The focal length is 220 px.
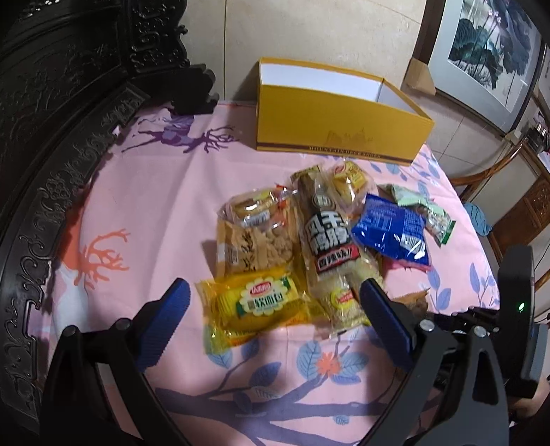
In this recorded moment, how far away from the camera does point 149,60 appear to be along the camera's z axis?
0.969ft

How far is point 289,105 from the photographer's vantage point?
282mm

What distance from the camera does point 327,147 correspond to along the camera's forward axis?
349 mm

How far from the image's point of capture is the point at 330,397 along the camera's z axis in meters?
0.155

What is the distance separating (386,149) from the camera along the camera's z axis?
351 millimetres

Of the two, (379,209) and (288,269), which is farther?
(379,209)

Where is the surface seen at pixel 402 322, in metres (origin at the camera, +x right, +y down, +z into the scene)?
(0.051, 0.040, 0.069)

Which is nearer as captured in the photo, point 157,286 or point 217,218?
point 157,286

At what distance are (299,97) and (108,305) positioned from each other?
0.359 meters

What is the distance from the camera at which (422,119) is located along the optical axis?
286 mm

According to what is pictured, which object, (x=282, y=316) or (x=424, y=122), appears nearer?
(x=282, y=316)

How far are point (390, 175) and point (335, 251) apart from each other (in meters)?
0.264

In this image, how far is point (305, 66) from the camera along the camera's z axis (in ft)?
1.329

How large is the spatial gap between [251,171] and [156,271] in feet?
0.641

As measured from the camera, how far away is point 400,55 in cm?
36.0

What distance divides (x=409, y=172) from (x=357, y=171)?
0.616 feet

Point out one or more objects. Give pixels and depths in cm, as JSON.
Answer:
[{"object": "yellow bread packet", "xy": [256, 305], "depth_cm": 17.3}]

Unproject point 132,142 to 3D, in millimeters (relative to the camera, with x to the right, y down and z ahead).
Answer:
(-291, -163, 350)
